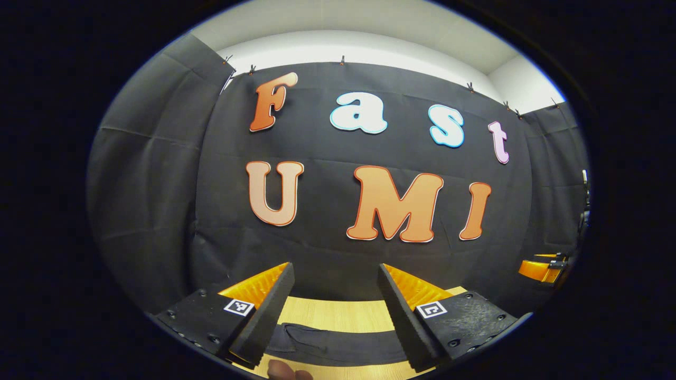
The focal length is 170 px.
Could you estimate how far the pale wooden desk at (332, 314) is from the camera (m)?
Roughly 0.585m.
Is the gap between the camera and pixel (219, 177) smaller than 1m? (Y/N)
Y
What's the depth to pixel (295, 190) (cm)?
About 68.7cm from the camera.
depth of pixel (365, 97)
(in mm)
Pixel (365, 97) sits about 635mm away.
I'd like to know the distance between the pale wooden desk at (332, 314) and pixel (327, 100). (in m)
The distance is about 1.109m.
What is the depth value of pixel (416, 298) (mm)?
About 80mm.
